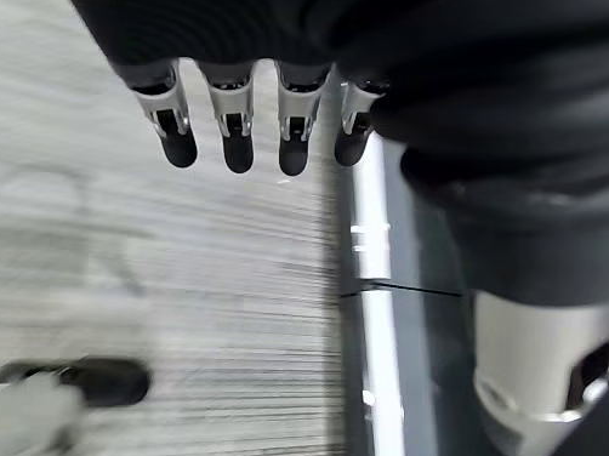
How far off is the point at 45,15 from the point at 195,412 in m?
0.69

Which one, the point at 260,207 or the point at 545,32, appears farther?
the point at 260,207

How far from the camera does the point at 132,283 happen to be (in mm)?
567

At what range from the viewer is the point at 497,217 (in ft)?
0.19

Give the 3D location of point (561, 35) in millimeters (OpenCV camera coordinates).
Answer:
(31, -23, 48)

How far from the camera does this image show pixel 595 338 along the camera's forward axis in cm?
7.7

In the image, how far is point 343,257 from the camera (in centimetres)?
68.9

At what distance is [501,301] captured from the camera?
0.07 metres

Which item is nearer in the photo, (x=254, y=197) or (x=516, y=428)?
(x=516, y=428)

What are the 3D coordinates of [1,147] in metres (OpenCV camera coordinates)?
(-0.440, -0.117, 0.544)

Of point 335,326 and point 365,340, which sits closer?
point 365,340

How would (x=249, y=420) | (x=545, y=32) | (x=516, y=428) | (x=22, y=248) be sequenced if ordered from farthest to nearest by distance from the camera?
(x=249, y=420), (x=22, y=248), (x=516, y=428), (x=545, y=32)

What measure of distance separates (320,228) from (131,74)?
0.67m

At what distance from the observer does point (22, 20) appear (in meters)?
0.61

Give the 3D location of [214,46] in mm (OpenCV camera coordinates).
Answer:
(-20, -39, 84)

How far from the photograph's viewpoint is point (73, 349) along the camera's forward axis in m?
0.51

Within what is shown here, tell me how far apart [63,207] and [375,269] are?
1.574ft

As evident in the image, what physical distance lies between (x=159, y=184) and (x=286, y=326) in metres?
0.33

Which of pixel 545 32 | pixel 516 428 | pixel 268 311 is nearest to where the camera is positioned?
pixel 545 32

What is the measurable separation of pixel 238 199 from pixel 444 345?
432mm

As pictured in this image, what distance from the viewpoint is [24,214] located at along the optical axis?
531 mm

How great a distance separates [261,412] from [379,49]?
0.63 meters

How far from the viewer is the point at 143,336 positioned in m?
0.55
